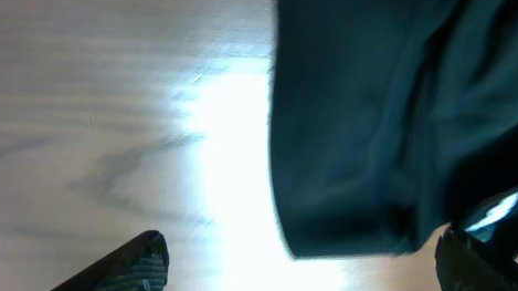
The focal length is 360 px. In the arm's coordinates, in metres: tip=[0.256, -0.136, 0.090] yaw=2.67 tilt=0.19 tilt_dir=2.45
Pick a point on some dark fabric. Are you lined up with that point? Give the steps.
Dark fabric: at (463, 85)
Where the gripper would land: (266, 94)
Offset right in the image ≈ 0.103 m
Offset up in the image ≈ 0.002 m
Image right, in the arm's axes = (cos(yaw), sin(yaw)) = (cos(2.67), sin(2.67)) = (-0.891, 0.454)
Image up, in the arm's axes = (-sin(yaw), cos(yaw)) = (-0.454, -0.891)
Move = offset right * image right + offset up * image up = 0.103 * (-0.891, 0.454) + 0.002 * (-0.454, -0.891) = (-0.093, 0.045) m
Target = tip + move = (0.256, -0.136) + (-0.093, 0.045) = (0.163, -0.091) m
Length of the move = sqrt((-0.093)^2 + 0.045^2) = 0.103 m
Lined up (within 0.02 m)? 0.103 >= 0.02, so no
